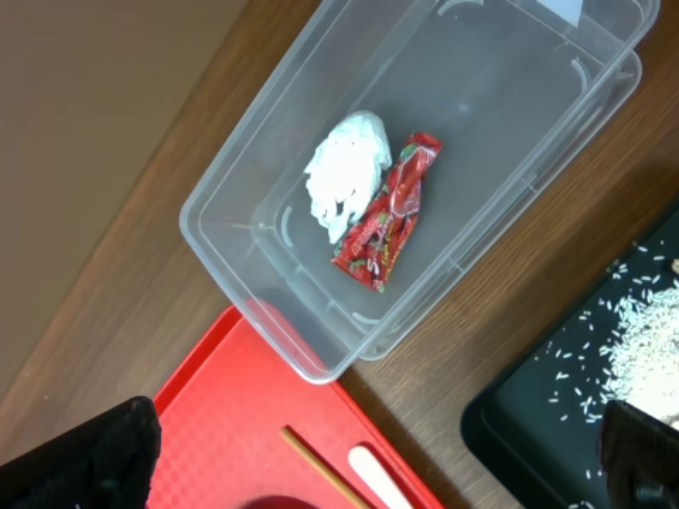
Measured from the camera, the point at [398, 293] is 39.3 centimetres away.
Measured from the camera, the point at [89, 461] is 7.6 centimetres away.
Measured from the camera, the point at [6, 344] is 59.3 centimetres away.
